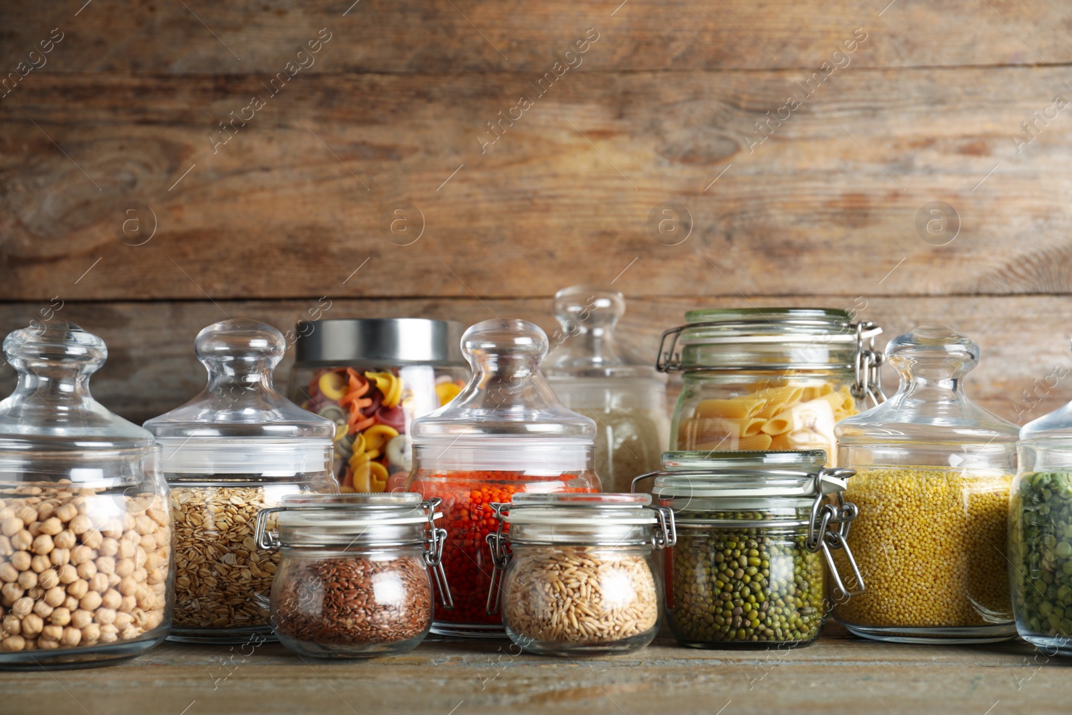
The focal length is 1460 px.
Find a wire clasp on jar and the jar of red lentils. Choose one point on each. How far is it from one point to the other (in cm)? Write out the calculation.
Wire clasp on jar: at (833, 527), depth ≈ 80.7 cm
Jar of red lentils: at (494, 459), depth ≈ 80.9 cm
Difference in the image plane ≈ 19.1 cm
Depth difference = 80.9 - 80.7 = 0.2 cm
Straight-line distance = sqrt(difference in the image plane^2 + depth difference^2) = sqrt(19.1^2 + 0.2^2) = 19.1 cm
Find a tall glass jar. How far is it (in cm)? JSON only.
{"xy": [235, 479], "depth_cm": 80.4}
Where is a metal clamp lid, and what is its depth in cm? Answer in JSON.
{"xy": [861, 361], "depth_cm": 89.8}
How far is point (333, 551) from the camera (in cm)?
74.5
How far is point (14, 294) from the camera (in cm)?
103.0
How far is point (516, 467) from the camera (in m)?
0.808
